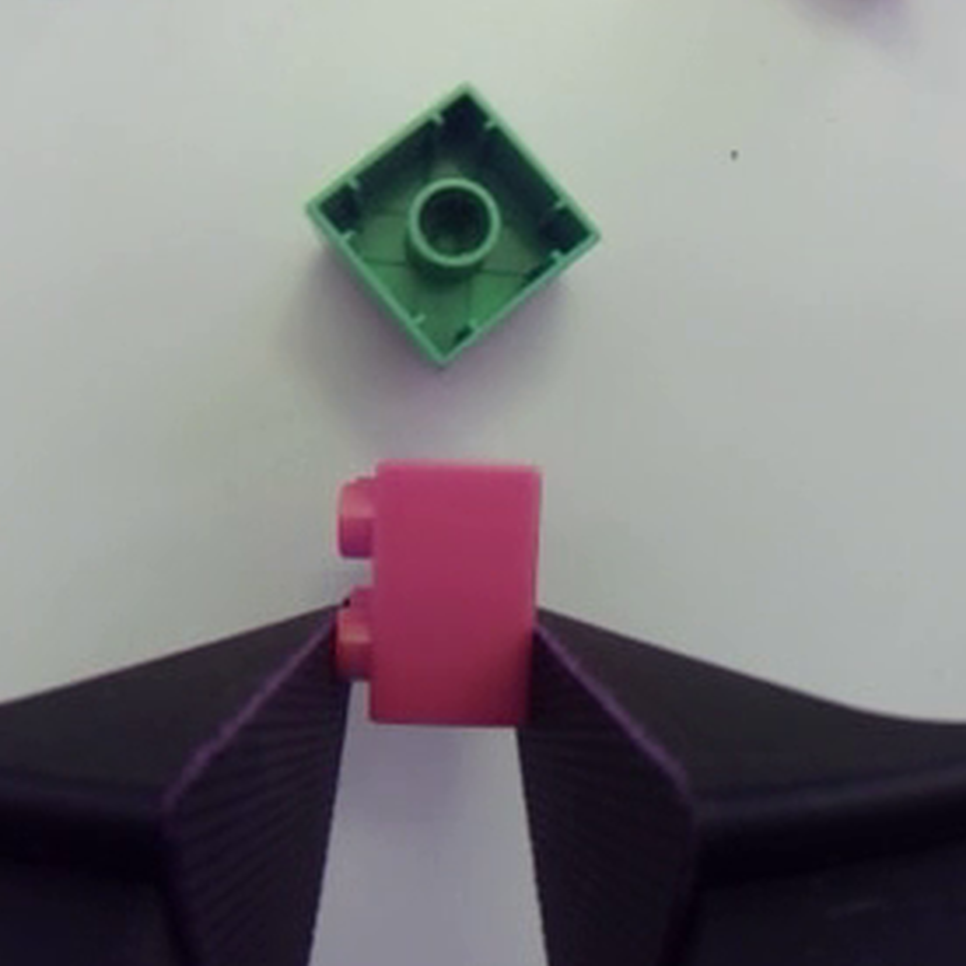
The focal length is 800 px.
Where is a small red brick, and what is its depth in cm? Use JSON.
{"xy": [446, 586], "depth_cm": 9.9}
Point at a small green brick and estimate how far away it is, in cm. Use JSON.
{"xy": [460, 222], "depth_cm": 11.9}
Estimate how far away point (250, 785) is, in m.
0.06
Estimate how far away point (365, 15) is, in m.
0.13
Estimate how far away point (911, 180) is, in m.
0.14
